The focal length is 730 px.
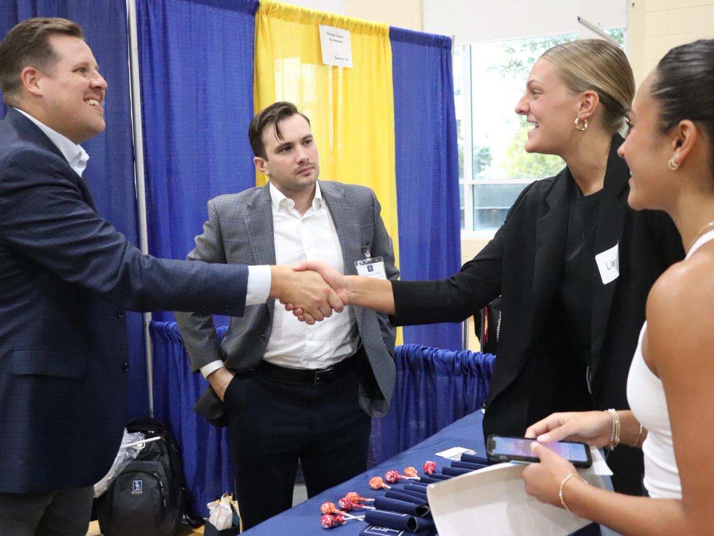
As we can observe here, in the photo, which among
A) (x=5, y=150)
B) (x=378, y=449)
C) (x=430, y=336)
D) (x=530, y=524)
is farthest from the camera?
(x=430, y=336)

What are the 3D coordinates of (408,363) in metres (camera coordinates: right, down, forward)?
(0.22, 0.42, 3.20)

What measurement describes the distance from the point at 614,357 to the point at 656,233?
30 cm

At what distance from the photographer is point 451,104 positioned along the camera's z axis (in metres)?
5.18

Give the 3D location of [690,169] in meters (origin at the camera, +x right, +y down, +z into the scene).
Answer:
(0.48, -0.14, 1.06)

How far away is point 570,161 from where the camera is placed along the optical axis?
1.90 m

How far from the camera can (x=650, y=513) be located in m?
1.02

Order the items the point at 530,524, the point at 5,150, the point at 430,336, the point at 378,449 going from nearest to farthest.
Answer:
the point at 530,524
the point at 5,150
the point at 378,449
the point at 430,336

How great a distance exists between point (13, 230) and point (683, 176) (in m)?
1.50

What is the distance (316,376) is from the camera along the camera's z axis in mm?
2476

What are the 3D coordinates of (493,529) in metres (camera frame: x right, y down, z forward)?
(0.24, 0.46, 1.29)

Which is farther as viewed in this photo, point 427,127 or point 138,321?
point 427,127

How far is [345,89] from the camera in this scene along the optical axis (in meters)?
4.34

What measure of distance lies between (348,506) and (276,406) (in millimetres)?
650

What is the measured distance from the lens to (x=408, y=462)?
228cm

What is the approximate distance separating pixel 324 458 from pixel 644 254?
1360 mm

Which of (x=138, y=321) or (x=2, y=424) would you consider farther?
(x=138, y=321)

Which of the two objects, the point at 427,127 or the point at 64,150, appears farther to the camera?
the point at 427,127

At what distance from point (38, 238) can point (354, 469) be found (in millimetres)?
1350

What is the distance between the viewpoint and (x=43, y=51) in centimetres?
199

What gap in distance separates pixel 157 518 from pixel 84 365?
1582mm

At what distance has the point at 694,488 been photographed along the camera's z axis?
36.6 inches

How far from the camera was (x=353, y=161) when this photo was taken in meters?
4.46
